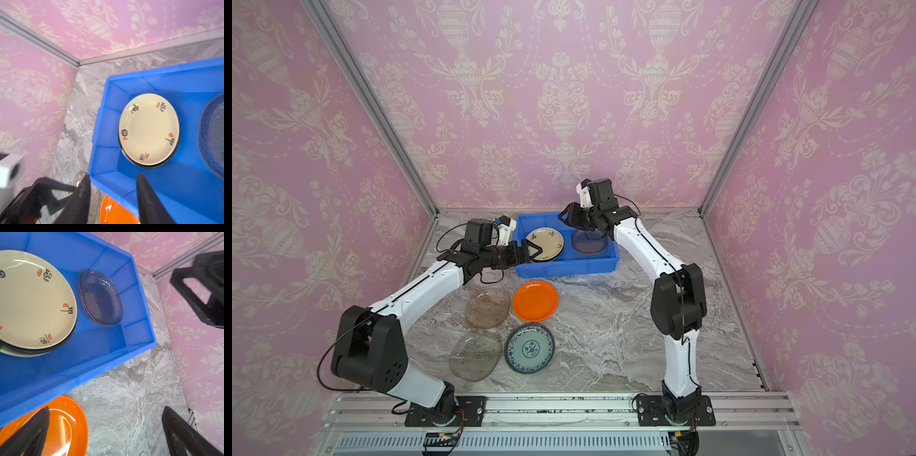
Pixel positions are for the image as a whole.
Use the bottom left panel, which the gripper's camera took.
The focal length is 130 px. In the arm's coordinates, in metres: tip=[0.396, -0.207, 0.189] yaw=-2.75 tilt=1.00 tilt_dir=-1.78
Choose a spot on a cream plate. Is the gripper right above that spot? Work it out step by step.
Cream plate: at (21, 299)
Spot straight below the gripper: (38, 397)
Error right in the image ≈ -0.054 m
Error up in the image ≈ 0.144 m
Image right, in the arm's axes = (cos(yaw), sin(yaw)) = (cos(-2.75), sin(-2.75)) = (-0.924, -0.382)
Image up, in the arm's axes = (-sin(yaw), cos(yaw)) = (0.382, -0.924)
Move = error right × image right + error up × image up = -0.054 × (-0.924, -0.382) + 0.144 × (0.382, -0.924) = (0.105, -0.112) m
Target = tip + move = (0.396, -0.207) + (0.105, -0.112) = (0.501, -0.319) m
Length of the move = √(0.105² + (-0.112)²) = 0.154 m
Lined up (within 0.02 m)? 0.154 ≥ 0.02, so no
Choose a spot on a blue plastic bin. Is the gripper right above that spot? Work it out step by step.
Blue plastic bin: at (36, 379)
Spot straight below the gripper: (38, 397)
Error right in the image ≈ -0.008 m
Error up in the image ≈ 0.028 m
Image right, in the arm's axes = (cos(yaw), sin(yaw)) = (cos(-2.75), sin(-2.75)) = (-0.924, -0.382)
Image up, in the arm's axes = (-sin(yaw), cos(yaw)) = (0.382, -0.924)
Move = error right × image right + error up × image up = -0.008 × (-0.924, -0.382) + 0.028 × (0.382, -0.924) = (0.018, -0.023) m
Target = tip + move = (0.396, -0.207) + (0.018, -0.023) = (0.414, -0.230) m
Length of the move = √(0.018² + (-0.023)²) = 0.029 m
Lined up (within 0.02 m)? 0.029 ≥ 0.02, so no
